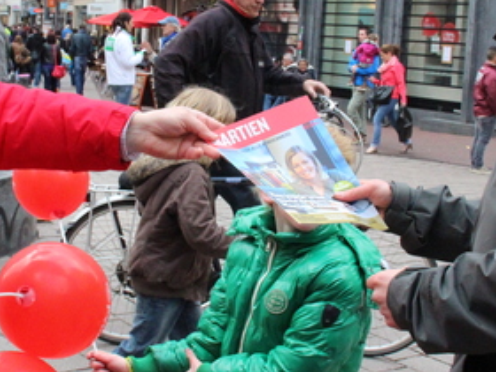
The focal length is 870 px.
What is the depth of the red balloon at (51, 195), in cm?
385.5
